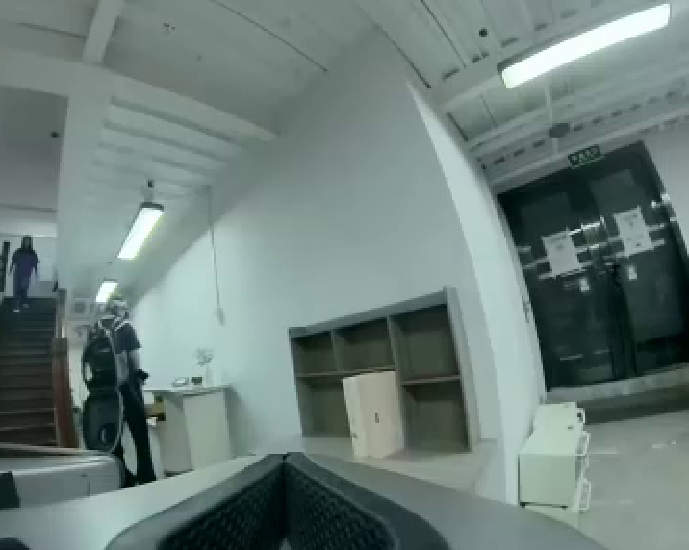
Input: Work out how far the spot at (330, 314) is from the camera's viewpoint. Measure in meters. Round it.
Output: 1.53m
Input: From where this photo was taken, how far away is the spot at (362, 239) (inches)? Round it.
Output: 58in
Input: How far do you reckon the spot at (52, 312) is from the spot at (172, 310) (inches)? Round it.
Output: 74in
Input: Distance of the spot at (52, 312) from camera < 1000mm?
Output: No
